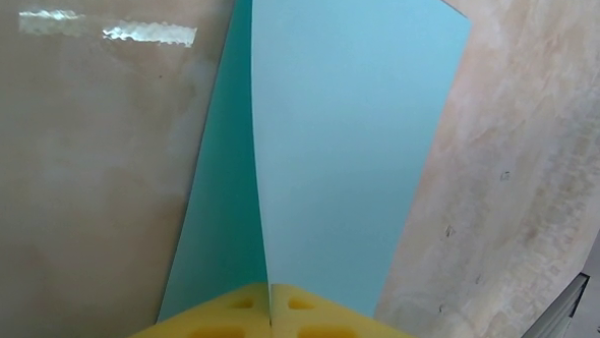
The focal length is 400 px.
Operator: Do you know how far the fingertips are from the paper at (357, 49)? Tell me briefly.
Robot: 0.067 m in a straight line.
